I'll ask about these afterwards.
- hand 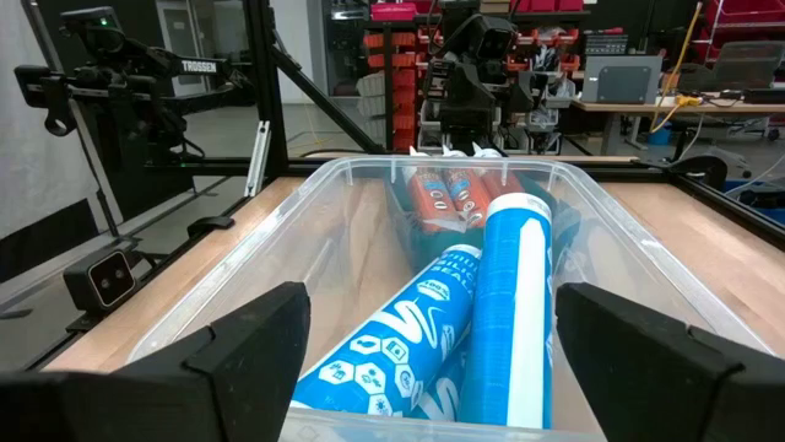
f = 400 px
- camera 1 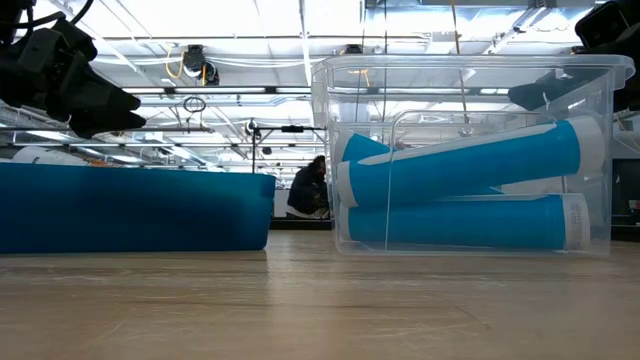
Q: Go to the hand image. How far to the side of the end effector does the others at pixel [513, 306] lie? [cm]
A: 5.2 cm to the right.
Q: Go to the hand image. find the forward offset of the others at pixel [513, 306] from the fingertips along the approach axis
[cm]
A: 8.4 cm.
